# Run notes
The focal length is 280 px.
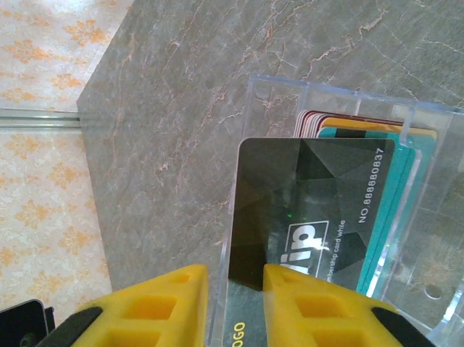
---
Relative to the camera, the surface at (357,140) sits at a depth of 9 centimetres.
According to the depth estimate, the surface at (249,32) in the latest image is 22 centimetres from the camera.
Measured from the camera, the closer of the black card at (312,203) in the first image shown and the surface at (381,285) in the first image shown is the black card at (312,203) in the first image shown.
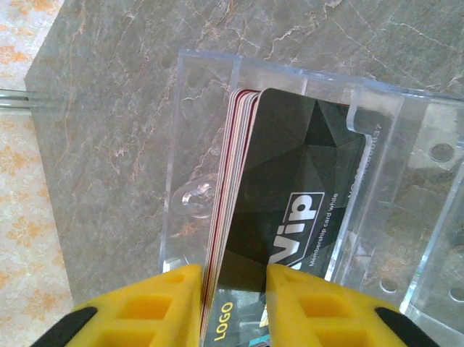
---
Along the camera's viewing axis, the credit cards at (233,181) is 8 centimetres out.
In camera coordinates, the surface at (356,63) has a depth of 14 centimetres.
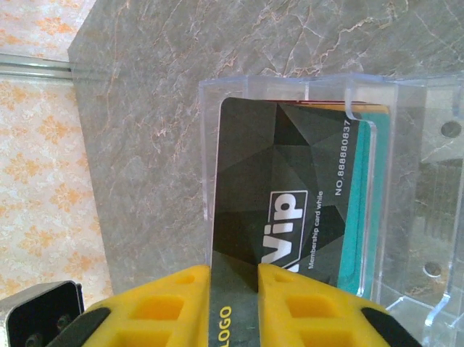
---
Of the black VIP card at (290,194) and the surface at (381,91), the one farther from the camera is the surface at (381,91).
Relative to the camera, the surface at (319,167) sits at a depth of 9 centimetres.
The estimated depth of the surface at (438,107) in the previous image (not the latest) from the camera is 12 centimetres.
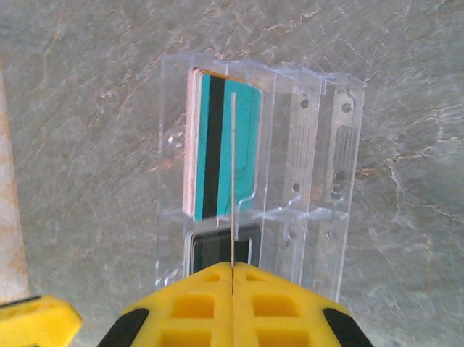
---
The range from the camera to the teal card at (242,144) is 19 centimetres.
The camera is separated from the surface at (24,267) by 52 centimetres.
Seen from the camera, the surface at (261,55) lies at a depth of 24 centimetres.
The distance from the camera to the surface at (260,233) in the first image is 9 centimetres.
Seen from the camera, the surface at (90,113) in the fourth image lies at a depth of 38 centimetres.
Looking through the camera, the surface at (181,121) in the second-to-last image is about 29 centimetres away.
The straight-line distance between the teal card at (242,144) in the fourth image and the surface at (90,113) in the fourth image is 28 centimetres.
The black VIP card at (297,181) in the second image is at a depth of 9 centimetres.
